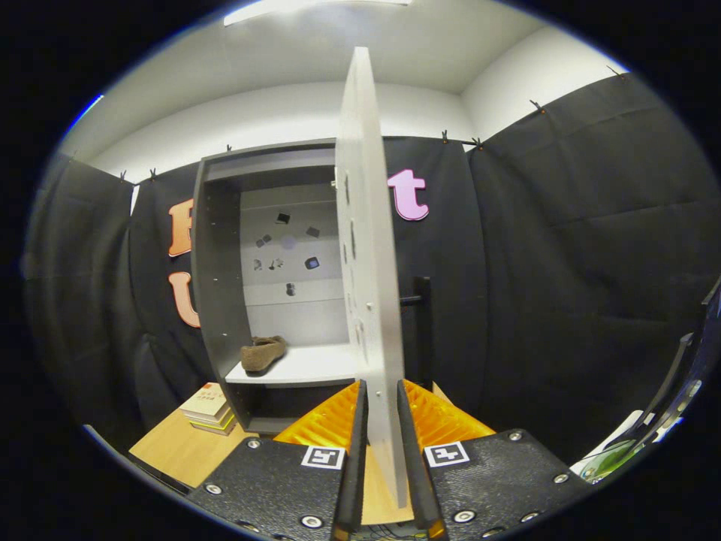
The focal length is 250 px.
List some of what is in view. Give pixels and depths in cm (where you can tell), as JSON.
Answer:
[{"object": "brown shoe", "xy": [263, 352], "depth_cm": 54.2}, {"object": "dark handle", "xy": [421, 301]}, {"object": "wooden table", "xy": [182, 448]}, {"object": "screen", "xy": [684, 382]}, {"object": "dark shoe cabinet", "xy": [218, 294], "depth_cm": 57.2}]

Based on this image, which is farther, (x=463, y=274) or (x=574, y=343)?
(x=463, y=274)

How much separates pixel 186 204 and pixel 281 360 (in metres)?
0.998

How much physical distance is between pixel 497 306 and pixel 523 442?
47.31 inches

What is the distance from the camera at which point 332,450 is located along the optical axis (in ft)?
0.209

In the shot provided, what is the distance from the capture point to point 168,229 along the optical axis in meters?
0.957

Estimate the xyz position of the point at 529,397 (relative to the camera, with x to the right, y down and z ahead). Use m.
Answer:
(0.806, 0.702, 0.824)

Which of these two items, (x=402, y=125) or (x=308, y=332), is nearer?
(x=308, y=332)

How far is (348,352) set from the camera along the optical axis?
2.222ft

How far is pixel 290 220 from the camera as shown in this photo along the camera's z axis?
31.92 inches

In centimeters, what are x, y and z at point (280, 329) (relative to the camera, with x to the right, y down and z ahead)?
(-27.2, 22.4, 77.8)

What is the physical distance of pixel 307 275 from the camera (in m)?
0.803

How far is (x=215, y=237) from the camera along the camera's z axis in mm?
575

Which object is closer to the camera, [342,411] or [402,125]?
[342,411]

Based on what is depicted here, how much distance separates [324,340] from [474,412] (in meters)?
1.054

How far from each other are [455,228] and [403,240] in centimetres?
26.9

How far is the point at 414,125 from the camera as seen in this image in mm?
1213

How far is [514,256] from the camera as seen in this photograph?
100.0 cm
